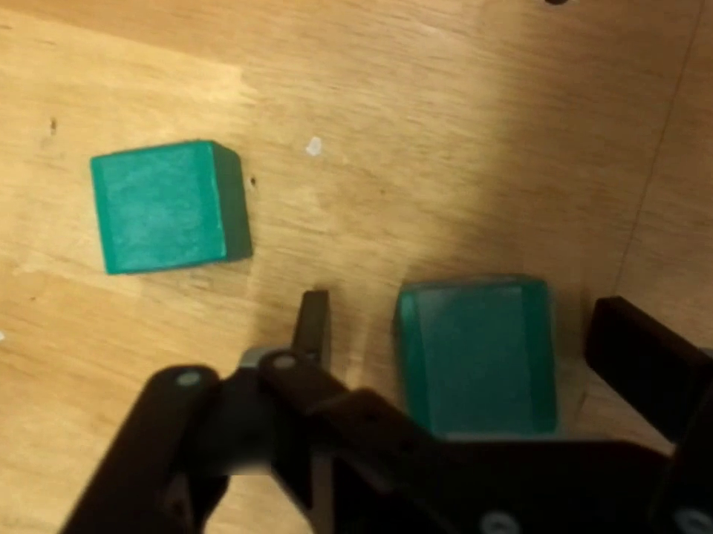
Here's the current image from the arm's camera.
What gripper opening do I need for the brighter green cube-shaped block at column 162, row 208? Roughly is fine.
About 4 cm
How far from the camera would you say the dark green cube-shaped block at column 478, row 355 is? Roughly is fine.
About 14 cm
